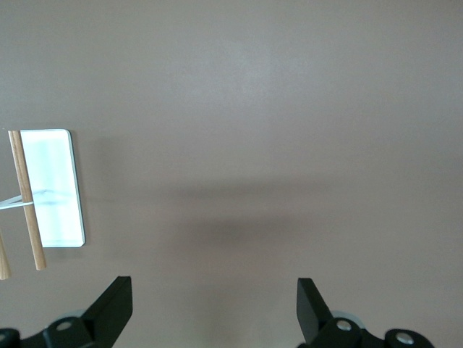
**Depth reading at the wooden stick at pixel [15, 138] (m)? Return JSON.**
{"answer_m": 0.45}

